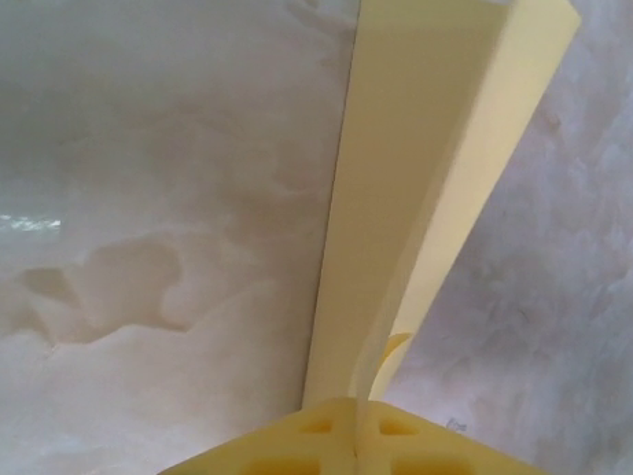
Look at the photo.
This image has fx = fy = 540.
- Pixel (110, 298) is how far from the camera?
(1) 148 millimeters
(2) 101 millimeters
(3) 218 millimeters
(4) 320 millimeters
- 1
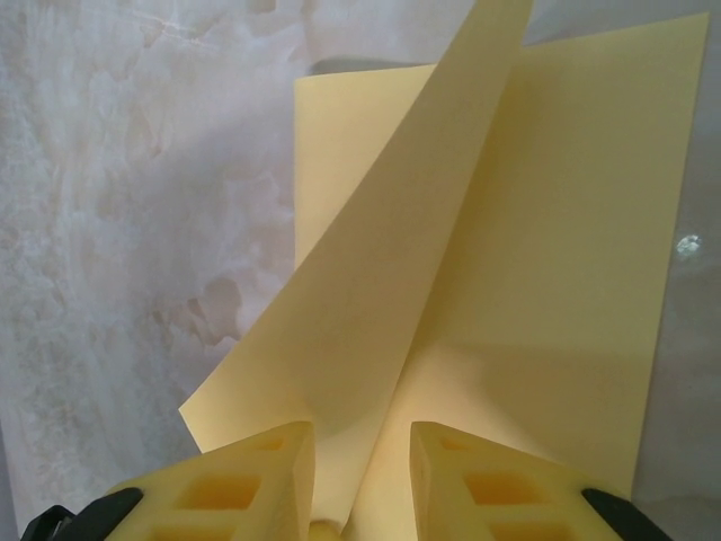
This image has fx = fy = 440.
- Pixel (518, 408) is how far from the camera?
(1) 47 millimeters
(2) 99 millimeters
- 2
